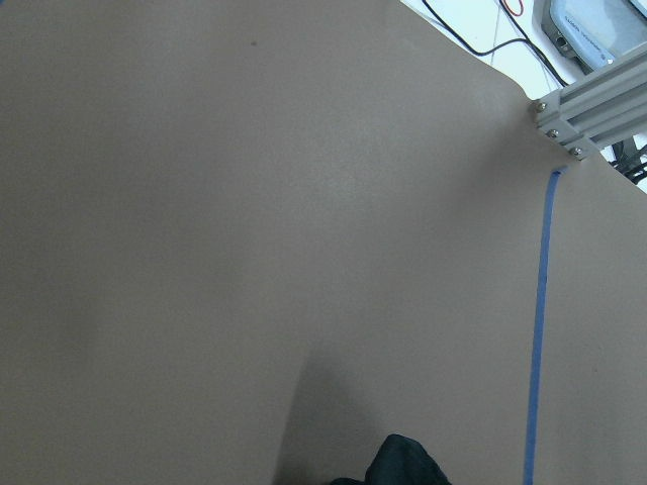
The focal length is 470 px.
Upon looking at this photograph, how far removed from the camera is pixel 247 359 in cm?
24.2

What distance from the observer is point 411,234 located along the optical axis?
0.319 m

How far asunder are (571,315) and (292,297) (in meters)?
0.253

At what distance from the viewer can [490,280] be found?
1.136 ft

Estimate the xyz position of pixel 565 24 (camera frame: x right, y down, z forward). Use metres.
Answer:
(0.337, -0.308, 0.654)

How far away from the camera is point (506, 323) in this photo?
13.50 inches

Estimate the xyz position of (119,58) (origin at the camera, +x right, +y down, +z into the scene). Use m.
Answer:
(-0.108, -0.099, 0.247)

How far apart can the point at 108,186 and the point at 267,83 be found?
0.384ft

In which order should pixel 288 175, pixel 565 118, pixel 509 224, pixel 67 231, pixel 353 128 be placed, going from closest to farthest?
pixel 67 231 < pixel 288 175 < pixel 353 128 < pixel 509 224 < pixel 565 118

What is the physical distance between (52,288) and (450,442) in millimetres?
238

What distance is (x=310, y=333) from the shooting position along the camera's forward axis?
10.34 inches

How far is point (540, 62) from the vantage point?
0.652 m

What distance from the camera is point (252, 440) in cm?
23.3

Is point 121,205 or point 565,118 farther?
point 565,118

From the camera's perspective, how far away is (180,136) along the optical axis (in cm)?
25.4

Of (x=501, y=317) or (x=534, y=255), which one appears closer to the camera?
(x=501, y=317)

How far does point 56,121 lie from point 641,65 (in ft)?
1.271

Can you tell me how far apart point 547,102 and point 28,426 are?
1.421 feet

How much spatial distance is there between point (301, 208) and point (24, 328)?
0.497 feet

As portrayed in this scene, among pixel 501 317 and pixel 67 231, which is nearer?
pixel 67 231

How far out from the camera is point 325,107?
30.8 cm

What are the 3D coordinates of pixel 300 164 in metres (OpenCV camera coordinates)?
(-0.014, -0.050, 0.288)

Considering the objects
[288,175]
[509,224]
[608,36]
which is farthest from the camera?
[608,36]
